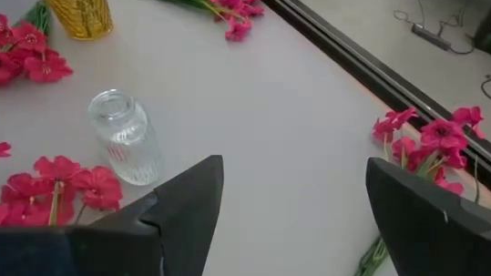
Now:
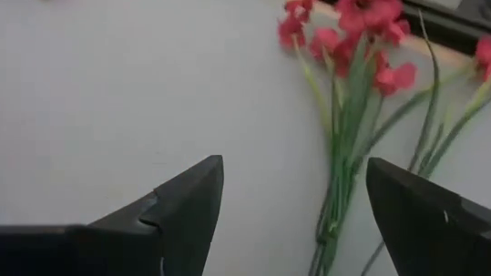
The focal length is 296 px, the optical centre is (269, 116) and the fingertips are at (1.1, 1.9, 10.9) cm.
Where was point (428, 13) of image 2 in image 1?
[484, 161]
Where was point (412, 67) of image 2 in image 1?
[461, 187]
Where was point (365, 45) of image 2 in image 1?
[434, 158]
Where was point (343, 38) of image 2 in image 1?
[418, 149]
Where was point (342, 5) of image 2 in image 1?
[428, 128]
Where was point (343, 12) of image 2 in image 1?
[426, 133]
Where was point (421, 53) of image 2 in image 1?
[469, 184]
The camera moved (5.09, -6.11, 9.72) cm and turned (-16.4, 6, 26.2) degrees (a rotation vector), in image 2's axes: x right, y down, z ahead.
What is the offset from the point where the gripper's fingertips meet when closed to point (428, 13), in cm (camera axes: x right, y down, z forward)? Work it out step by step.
Same point in image 1: (484, 161)
Lens distortion: small
With the camera's turn undone = (484, 161) rotated by (16.4, -6, -26.2) degrees = (427, -12)
Parallax in y = -12 - 13 = -25 px
Pixels from centre = -12 - 116 = -128 px
Depth = (focal length * move down - pixels from centre * move ahead) / parallax = (296 * (-6.11) - (-128) * 9.72) / (-25) = (-1808.56 - (-1244.16)) / (-25) = -564.4 / (-25) = 22.6 cm
Right of the camera ≈ 12.3 cm
Down from the camera ≈ -7.9 cm
Offset = (right, down, depth) - fingertips = (12.3, -7.9, 22.6) - (1.1, 1.9, 10.9) = (11.2, -9.8, 11.7) cm
Between the fingers? no
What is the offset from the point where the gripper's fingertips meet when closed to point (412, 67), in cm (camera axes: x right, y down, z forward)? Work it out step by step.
Same point in image 1: (461, 187)
Lens distortion: small
With the camera's turn undone = (461, 187) rotated by (16.4, -6, -26.2) degrees = (415, 22)
Parallax in y = 22 - 67 = -45 px
Pixels from centre = 22 - 116 = -94 px
Depth = (focal length * move down - pixels from centre * move ahead) / parallax = (296 * (-6.11) - (-94) * 9.72) / (-45) = (-1808.56 - (-913.68)) / (-45) = -894.88 / (-45) = 19.9 cm
Right of the camera = (x - centre x) * depth / focal length = (412 - 269) * 19.9 / 296 = 9.6 cm
Down from the camera = (y - centre y) * depth / focal length = (67 - 116) * 19.9 / 296 = -3.3 cm
Offset = (right, down, depth) - fingertips = (9.6, -3.3, 19.9) - (1.1, 1.9, 10.9) = (8.5, -5.2, 9.0) cm
Between the fingers? no
